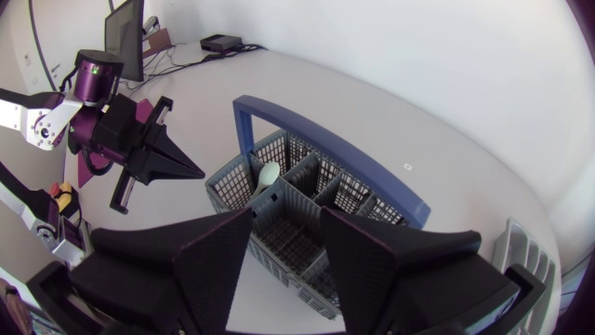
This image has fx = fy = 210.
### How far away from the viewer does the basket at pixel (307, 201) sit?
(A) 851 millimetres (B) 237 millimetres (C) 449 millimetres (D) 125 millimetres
B

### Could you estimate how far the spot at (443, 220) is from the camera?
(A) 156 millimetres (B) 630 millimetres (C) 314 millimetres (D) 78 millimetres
C

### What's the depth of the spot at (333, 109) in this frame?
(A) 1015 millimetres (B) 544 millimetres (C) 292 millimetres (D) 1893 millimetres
B

